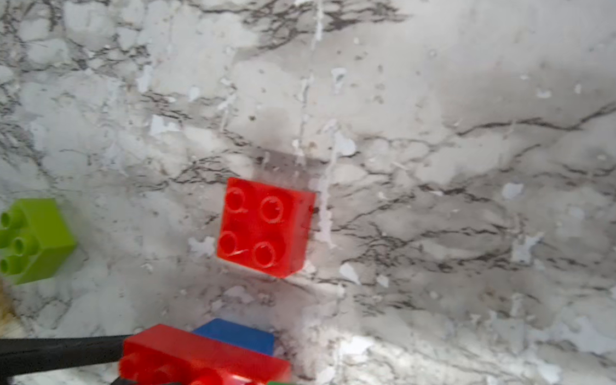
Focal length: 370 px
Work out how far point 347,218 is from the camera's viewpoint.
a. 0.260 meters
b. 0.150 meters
b. 0.150 meters
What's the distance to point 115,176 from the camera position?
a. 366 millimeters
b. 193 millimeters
b. 193 millimeters
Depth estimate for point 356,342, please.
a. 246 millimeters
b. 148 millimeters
b. 148 millimeters
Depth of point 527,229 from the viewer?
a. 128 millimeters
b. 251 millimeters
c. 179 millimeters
a. 128 millimeters
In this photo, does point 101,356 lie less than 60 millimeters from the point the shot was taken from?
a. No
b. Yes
a. No
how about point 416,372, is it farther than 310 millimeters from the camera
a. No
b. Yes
a. No
